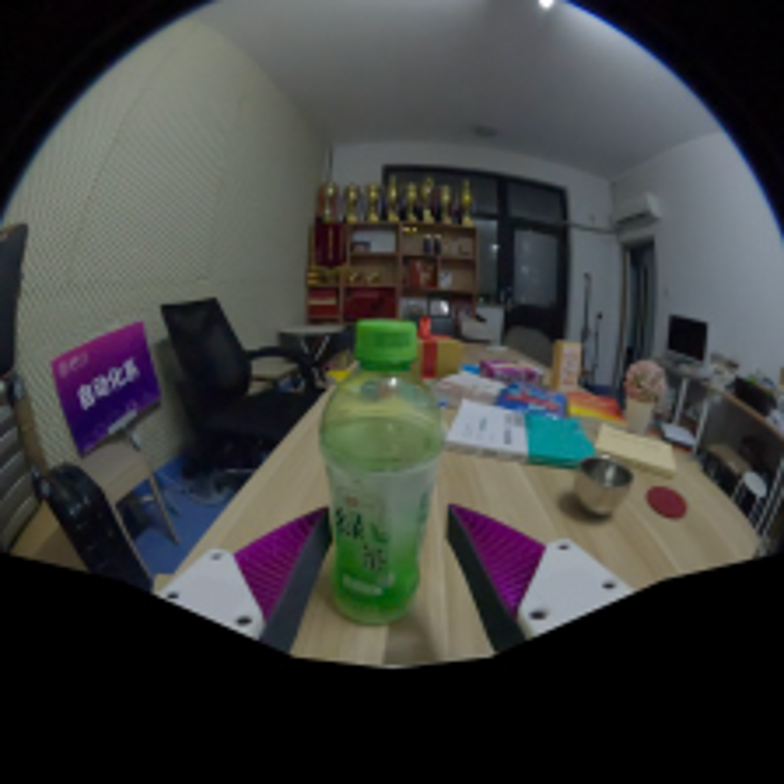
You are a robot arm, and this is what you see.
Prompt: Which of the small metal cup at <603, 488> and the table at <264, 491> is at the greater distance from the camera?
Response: the table

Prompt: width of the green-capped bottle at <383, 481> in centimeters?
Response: 5.5 centimeters

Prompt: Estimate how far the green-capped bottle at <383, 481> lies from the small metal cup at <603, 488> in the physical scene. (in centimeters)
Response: 27.6 centimeters

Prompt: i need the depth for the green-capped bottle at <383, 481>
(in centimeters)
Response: 14.1 centimeters

